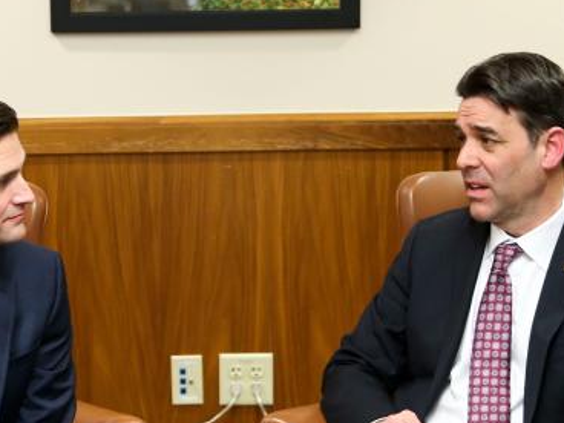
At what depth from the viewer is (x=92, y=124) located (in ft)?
11.4

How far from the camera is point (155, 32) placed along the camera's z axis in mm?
3520

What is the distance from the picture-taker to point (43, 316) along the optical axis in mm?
2583

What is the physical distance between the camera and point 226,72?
3.56 meters

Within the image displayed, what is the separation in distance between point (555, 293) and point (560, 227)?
145 mm

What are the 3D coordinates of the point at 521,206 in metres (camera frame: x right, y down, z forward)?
(0.45, -0.01, 2.72)

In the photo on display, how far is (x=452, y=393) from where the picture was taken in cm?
275

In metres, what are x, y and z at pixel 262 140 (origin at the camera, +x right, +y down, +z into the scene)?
(-0.05, -0.17, 3.50)

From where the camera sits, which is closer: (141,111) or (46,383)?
(46,383)

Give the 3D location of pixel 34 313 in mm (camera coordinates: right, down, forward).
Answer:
(-447, 184, 2572)

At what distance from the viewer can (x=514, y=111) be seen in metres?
2.68

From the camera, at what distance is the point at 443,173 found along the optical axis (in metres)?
3.05

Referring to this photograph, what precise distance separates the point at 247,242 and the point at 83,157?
46cm

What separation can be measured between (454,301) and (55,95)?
1.27 metres

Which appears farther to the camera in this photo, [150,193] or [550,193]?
[150,193]

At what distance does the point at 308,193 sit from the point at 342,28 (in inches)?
16.4

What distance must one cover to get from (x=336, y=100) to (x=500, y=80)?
95 centimetres

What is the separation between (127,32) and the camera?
11.5 feet

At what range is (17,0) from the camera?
3.50 m

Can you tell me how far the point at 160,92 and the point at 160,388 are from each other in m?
0.74

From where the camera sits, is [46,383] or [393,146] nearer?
[46,383]
